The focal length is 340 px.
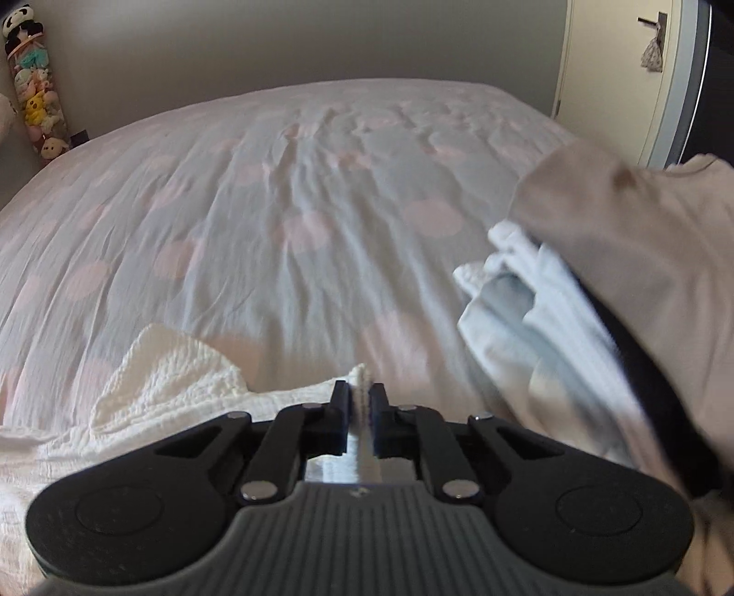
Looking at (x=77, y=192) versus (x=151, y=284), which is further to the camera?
(x=77, y=192)

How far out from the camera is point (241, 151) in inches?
20.62

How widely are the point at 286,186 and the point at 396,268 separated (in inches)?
8.28

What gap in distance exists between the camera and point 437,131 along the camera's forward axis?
56.5 centimetres

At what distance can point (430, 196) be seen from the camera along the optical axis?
1.322 feet

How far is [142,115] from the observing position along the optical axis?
55.84 inches

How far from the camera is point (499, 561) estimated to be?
36 millimetres

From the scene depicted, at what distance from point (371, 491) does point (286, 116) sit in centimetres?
76.0

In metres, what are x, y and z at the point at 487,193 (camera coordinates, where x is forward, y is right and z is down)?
(0.411, 0.166, -0.145)

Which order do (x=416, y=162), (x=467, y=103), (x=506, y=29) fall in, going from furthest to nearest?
1. (x=506, y=29)
2. (x=467, y=103)
3. (x=416, y=162)

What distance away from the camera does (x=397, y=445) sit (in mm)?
85

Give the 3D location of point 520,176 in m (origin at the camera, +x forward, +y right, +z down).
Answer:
(0.451, 0.241, -0.192)

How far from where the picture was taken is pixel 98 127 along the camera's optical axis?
1.39 meters

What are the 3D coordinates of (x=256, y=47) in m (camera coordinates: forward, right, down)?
(1.293, -0.524, -1.282)

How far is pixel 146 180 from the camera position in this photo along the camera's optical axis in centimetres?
48.8

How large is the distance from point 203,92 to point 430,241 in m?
1.75

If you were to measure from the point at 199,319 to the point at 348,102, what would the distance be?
665 mm

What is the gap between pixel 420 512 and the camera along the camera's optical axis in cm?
4.9

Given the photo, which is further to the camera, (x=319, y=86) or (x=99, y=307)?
(x=319, y=86)

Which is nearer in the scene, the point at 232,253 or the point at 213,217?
the point at 232,253

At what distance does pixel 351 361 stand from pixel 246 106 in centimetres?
80.7

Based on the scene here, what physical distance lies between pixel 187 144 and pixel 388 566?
75.6 cm

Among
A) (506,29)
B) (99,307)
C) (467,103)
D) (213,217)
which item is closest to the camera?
(99,307)
